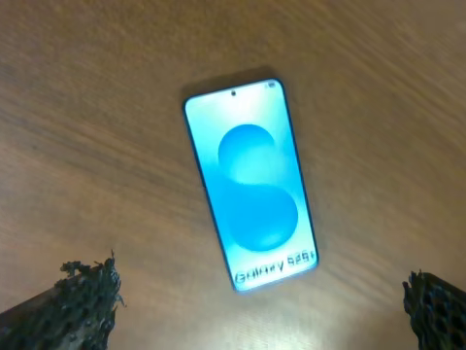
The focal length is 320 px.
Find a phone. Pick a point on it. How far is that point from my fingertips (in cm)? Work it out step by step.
Where the fingertips would meet: pixel (265, 287), depth ≈ 9.5 cm
Phone: pixel (239, 122), depth ≈ 23.4 cm
Ahead = object depth − fingertip depth = 23.4 − 9.5 = 13.9 cm
Right of the fingertips ≈ -2.1 cm
Down from the fingertips ≈ -7.3 cm
Distance = √(ahead² + right² + down²) = √(13.9² + (-2.1)² + (-7.3)²) = 15.8 cm
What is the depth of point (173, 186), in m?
0.238
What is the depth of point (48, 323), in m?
0.072
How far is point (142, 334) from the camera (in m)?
0.251
